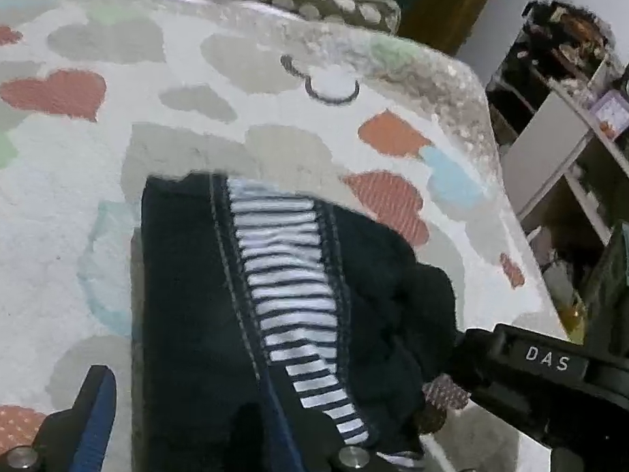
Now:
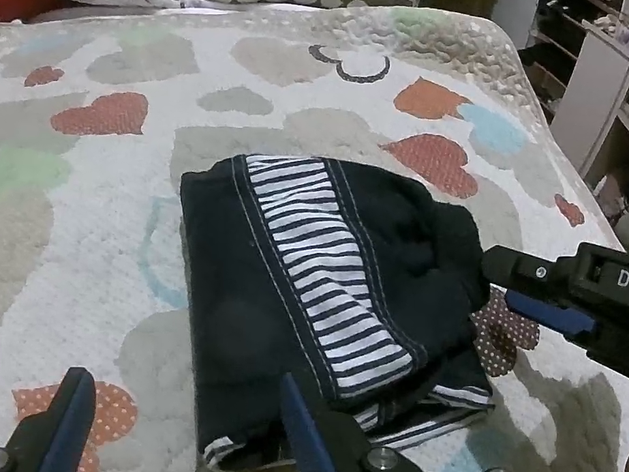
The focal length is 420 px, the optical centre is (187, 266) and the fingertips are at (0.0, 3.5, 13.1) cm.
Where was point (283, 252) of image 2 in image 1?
[257, 299]
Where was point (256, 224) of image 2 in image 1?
[231, 261]
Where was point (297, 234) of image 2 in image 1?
[275, 279]
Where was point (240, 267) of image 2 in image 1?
[206, 306]
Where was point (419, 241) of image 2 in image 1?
[393, 304]
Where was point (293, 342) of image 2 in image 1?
[254, 398]
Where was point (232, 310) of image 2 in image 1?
[191, 352]
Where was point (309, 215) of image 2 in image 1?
[290, 260]
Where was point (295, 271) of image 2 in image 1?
[268, 324]
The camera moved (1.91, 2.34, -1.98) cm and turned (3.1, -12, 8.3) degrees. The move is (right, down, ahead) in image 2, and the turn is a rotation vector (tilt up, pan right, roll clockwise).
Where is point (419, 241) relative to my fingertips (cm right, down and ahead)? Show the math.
In image 1: (393, 304)
Lens distortion: too large to triangulate
Estimated depth: about 17.8 cm
Right of the camera: about 11.0 cm
Down from the camera: about -1.2 cm
Offset = (right, down, depth) - fingertips = (11.0, -1.2, 17.8) - (0.0, 3.5, 13.1) = (11.0, -4.7, 4.7) cm
Between the fingers? no
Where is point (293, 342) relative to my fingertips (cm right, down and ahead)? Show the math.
In image 1: (254, 398)
Lens distortion: small
With the camera's turn undone = (254, 398) rotated by (-3.1, 12, -8.3) degrees = (373, 414)
Disparity in x = 373 - 293 = 80 px
Pixels from centre = 373 - 187 = 186 px
Depth = (focal length * move right - pixels from centre * move ahead) / disparity = (420 * 1.91 - 186 * (-1.98)) / 80 = (802.2 - (-368.28)) / 80 = 1170.48 / 80 = 14.6 cm
Right of the camera = (x - centre x) * depth / focal length = (293 - 187) * 14.6 / 420 = 3.7 cm
Down from the camera = (y - centre y) * depth / focal length = (342 - 266) * 14.6 / 420 = 2.6 cm
Offset = (right, down, depth) - fingertips = (3.7, 2.6, 14.6) - (0.0, 3.5, 13.1) = (3.7, -0.9, 1.5) cm
Between the fingers? no
